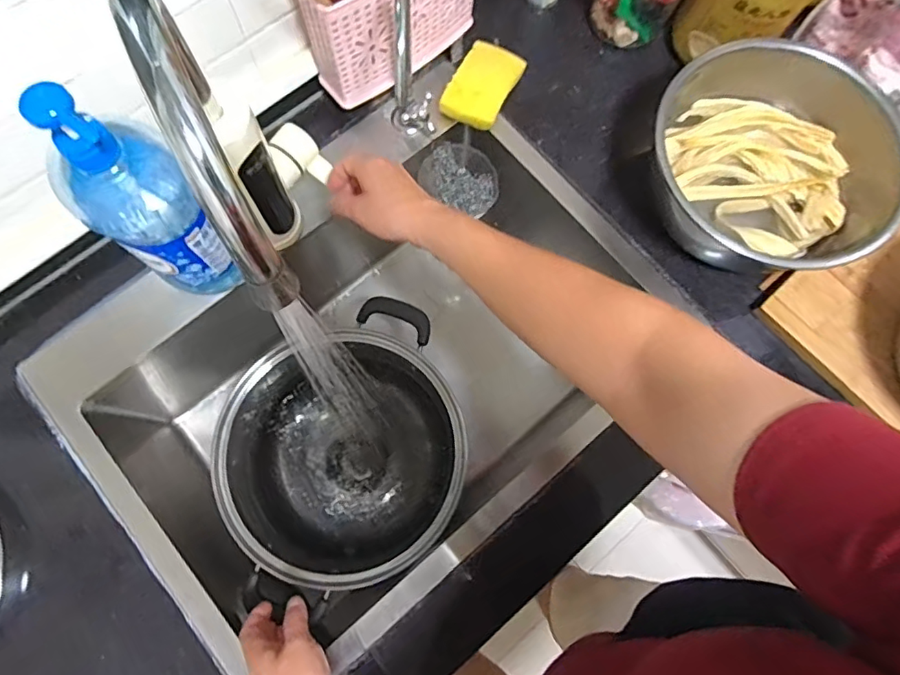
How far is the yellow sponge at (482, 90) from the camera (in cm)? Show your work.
Opposite edges: (504, 48), (460, 122)
Real size ≈ 10.1 cm
Size in the image = √((504 - 460)² + (122 - 48)²) = 86 px
Focal length ≈ 540 px
Depth = focal length · real size / size in the image = 540 · 10.1 / 86 = 63.4 cm
